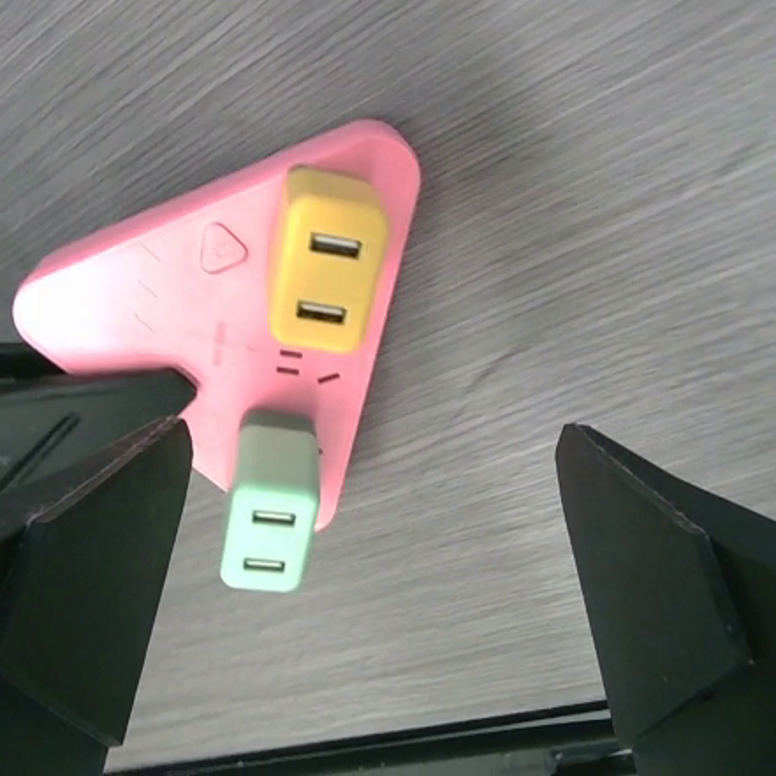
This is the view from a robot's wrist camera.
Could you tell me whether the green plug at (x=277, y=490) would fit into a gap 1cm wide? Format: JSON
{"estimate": false}
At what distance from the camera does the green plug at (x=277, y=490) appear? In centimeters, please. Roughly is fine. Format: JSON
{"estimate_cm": 20}
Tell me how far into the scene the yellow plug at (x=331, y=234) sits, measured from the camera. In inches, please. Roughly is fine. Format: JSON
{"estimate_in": 7}
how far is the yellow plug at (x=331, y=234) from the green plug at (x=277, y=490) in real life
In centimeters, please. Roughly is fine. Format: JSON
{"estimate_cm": 8}
